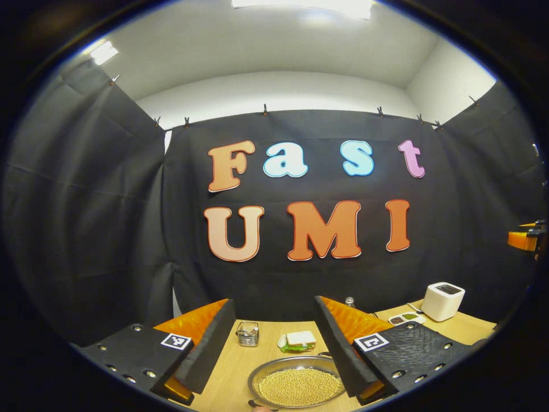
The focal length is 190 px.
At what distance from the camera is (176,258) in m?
0.844

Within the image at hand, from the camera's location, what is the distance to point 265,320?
29.49 inches

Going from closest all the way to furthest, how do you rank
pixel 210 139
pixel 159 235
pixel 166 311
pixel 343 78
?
pixel 166 311
pixel 159 235
pixel 210 139
pixel 343 78

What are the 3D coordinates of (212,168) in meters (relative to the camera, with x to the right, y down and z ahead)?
(-0.343, -0.236, 0.941)

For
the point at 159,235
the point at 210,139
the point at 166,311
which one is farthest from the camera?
the point at 210,139

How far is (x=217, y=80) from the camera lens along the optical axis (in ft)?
5.357

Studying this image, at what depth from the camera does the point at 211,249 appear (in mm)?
841

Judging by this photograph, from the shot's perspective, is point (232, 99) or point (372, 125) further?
point (232, 99)

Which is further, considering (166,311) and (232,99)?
(232,99)

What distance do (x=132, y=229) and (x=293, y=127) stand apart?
3.455 ft

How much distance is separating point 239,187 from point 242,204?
0.339 feet

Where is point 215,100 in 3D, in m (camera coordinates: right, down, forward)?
(-0.630, -1.280, 1.560)

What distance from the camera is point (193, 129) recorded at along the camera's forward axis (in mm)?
1062

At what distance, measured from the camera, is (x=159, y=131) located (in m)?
0.965

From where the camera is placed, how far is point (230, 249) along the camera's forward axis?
0.826 meters

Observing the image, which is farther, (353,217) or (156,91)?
(156,91)

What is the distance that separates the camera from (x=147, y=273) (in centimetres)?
66.4

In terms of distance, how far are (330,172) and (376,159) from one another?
282mm

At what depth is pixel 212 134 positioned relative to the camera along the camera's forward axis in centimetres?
102.4

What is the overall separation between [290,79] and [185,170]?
1.643 m

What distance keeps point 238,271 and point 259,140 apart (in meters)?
0.795

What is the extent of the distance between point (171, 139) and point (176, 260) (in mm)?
911

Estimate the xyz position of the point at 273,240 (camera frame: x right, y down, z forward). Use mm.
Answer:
(-6, 179, 810)
